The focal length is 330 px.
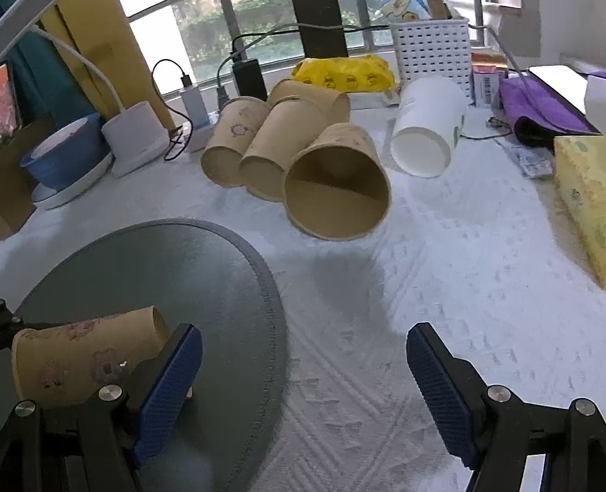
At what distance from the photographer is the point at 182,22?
1.554 m

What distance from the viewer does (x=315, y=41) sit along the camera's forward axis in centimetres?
45.4

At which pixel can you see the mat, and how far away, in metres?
[180, 278], 0.239 metres

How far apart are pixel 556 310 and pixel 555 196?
0.113m

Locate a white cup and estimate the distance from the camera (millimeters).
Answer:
(426, 129), 229 millimeters

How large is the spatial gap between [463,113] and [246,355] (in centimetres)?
26.8

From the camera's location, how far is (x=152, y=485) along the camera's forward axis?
0.126 meters

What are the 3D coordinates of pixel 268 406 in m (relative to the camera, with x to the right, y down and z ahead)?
(-0.018, 0.082, 0.154)

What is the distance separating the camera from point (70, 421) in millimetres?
62

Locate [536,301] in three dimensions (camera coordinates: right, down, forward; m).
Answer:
(0.137, 0.034, 0.156)

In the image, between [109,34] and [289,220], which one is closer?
[289,220]

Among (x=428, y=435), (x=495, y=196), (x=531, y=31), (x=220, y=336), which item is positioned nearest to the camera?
(x=428, y=435)

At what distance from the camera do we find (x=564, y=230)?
182 mm

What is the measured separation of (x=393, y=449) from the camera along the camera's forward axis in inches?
4.95

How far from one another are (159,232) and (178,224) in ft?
0.068

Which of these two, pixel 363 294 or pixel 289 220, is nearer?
pixel 363 294

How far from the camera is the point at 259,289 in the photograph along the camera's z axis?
21.4cm

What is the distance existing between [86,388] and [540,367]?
0.222m

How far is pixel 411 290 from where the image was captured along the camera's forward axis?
0.188m
